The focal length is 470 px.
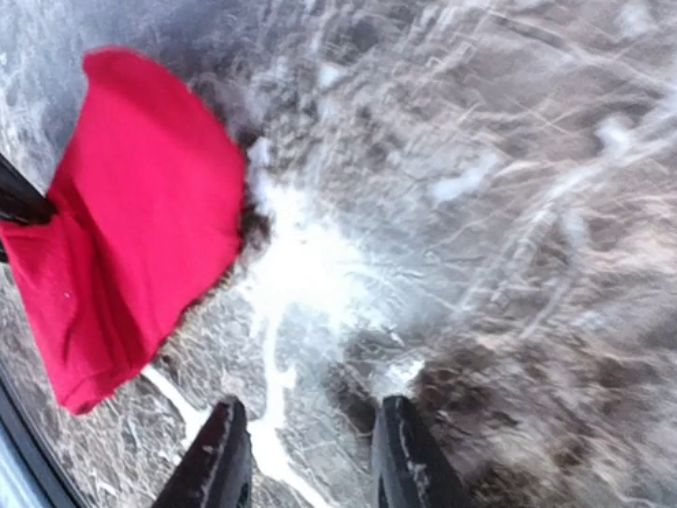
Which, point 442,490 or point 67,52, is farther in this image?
point 67,52

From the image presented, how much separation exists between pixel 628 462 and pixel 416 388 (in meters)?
0.048

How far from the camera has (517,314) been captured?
84 millimetres

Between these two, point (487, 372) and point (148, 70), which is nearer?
point (487, 372)

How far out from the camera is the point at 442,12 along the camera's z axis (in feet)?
0.279

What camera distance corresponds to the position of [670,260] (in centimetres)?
7.0

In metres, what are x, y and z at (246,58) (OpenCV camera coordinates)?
(-0.022, -0.049, 0.108)

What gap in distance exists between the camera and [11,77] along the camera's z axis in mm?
171

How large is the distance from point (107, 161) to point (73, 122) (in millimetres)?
40

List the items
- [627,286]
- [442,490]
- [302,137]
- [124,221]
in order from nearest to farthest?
[442,490]
[627,286]
[302,137]
[124,221]

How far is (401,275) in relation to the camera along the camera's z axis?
0.095 metres

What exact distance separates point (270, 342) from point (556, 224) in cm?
7.0

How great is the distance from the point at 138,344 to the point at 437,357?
0.281 feet

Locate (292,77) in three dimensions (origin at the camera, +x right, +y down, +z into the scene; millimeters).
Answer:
(-10, -41, 102)

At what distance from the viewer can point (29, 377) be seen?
181 mm

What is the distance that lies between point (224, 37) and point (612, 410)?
124mm

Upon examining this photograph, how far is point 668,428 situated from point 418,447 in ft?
0.177

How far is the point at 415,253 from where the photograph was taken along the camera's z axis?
9.3 centimetres

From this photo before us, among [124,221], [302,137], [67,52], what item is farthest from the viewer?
[67,52]

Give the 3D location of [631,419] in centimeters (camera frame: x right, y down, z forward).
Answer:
(5.7, 3.2, 7.5)

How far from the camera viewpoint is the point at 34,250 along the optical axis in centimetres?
11.9

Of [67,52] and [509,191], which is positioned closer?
[509,191]

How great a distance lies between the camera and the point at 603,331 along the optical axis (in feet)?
0.252
